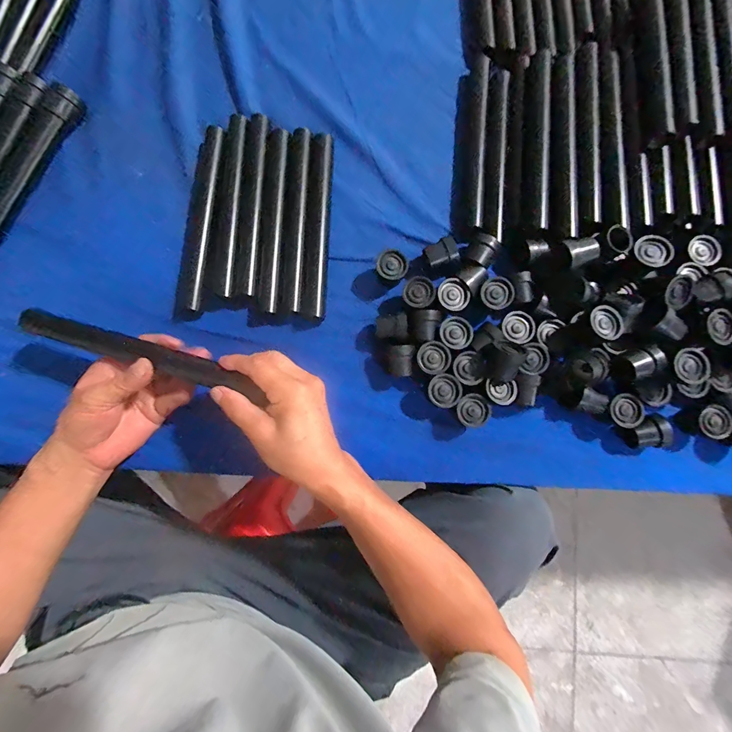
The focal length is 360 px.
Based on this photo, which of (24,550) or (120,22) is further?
(120,22)

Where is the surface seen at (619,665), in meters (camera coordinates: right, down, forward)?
(0.716, 0.848, 1.012)

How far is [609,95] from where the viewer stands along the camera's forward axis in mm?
408

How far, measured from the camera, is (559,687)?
0.997m

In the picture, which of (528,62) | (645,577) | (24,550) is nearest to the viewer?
(24,550)

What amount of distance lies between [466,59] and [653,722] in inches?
59.79

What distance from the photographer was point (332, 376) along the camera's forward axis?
1.339ft

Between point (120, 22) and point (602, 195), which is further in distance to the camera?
point (120, 22)

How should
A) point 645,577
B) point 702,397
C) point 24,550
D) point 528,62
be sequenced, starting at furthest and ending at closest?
point 645,577
point 528,62
point 702,397
point 24,550

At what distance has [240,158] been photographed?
0.415 metres

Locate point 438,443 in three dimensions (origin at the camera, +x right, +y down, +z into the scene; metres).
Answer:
(0.080, 0.086, 0.395)

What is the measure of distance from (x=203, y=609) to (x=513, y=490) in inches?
13.66

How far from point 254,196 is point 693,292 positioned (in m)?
0.479

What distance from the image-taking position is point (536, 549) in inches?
14.37

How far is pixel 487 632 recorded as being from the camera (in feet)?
0.941

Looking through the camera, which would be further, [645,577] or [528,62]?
[645,577]

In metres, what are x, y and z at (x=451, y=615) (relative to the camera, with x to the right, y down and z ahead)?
(0.069, 0.201, 0.288)

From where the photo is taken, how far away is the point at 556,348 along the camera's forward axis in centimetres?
38.3

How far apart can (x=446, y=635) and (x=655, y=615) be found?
3.402ft

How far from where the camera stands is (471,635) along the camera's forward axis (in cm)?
28.3

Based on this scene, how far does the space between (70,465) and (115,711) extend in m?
0.195

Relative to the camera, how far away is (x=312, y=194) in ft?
1.345

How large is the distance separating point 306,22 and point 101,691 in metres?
0.698
